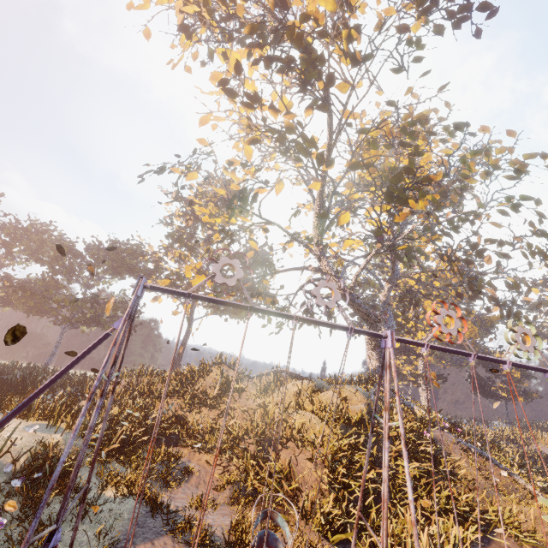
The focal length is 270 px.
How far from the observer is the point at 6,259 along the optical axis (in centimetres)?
4003

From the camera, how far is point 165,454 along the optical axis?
12.8 metres

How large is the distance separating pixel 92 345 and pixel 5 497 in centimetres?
663

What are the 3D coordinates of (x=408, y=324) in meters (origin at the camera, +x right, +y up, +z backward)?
(19.26, -7.20, -39.38)

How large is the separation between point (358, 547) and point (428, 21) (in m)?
19.3

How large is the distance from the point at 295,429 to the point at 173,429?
24.9 feet

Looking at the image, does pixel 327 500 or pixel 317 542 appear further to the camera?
pixel 327 500

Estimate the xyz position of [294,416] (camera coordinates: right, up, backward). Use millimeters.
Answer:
(1009, -7146, -13734)

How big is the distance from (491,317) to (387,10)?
137ft

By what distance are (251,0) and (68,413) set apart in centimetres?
2247

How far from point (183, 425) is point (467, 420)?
2035 inches

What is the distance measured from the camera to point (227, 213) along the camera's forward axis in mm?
42469

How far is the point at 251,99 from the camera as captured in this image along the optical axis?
16.0 meters

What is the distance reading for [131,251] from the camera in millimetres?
37750

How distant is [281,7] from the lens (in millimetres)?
13070

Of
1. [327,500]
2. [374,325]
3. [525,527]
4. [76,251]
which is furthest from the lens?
[76,251]

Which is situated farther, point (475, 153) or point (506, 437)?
point (506, 437)

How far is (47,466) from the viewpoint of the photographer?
8.67m

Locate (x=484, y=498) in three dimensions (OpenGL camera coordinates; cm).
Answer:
(968, -1035, -1262)

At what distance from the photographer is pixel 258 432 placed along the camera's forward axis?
1347cm

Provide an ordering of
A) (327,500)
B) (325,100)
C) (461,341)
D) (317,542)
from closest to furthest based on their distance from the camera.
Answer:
1. (461,341)
2. (317,542)
3. (327,500)
4. (325,100)

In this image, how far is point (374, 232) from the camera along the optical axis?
1728 centimetres
